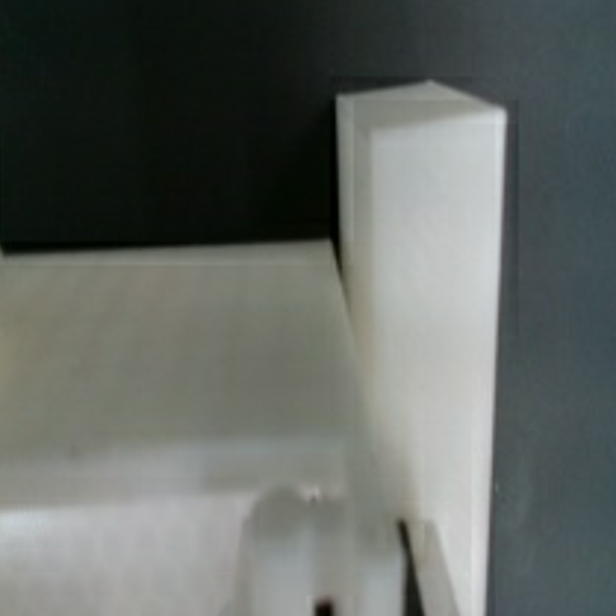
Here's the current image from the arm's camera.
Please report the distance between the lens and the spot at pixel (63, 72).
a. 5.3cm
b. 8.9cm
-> b. 8.9cm
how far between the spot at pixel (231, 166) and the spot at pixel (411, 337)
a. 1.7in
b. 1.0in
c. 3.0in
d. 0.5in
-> a. 1.7in
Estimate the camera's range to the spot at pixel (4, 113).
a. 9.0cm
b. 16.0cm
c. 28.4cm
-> a. 9.0cm
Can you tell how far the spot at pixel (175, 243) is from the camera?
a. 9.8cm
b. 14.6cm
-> a. 9.8cm
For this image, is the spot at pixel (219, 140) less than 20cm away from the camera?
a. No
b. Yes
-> b. Yes
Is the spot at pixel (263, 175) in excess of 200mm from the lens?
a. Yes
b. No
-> b. No
